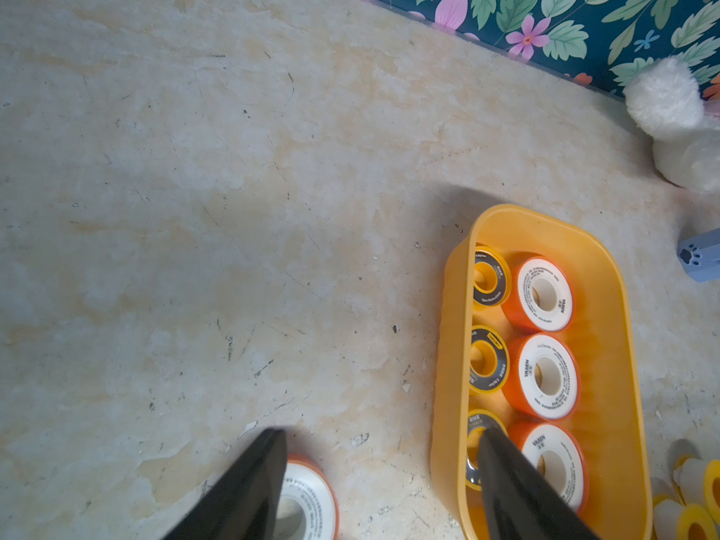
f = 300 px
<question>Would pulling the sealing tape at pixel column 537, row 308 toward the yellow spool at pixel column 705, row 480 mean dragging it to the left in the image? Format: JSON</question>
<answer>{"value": "no"}</answer>
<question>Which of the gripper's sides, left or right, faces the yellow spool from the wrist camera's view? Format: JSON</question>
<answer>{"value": "right"}</answer>
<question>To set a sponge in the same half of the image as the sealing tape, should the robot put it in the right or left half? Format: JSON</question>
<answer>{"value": "right"}</answer>
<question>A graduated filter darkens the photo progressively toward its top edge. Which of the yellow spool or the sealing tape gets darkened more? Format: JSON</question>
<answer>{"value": "the sealing tape"}</answer>
